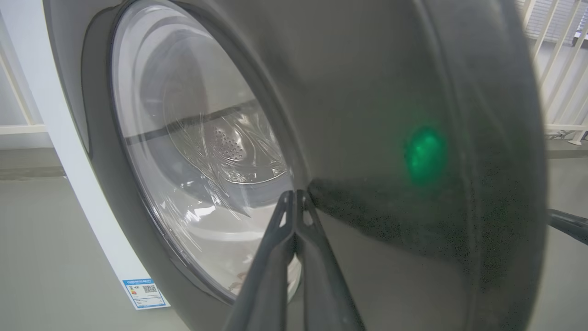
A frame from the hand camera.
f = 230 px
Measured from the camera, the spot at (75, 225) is 689 mm away.
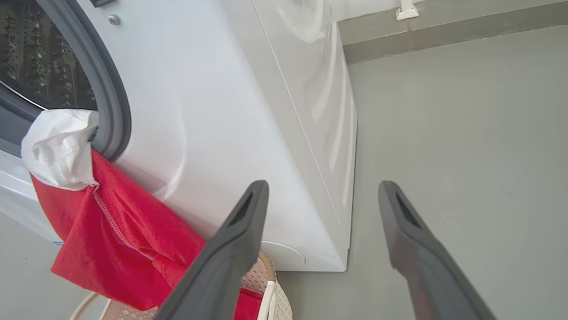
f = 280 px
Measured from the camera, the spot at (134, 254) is 405 mm away.
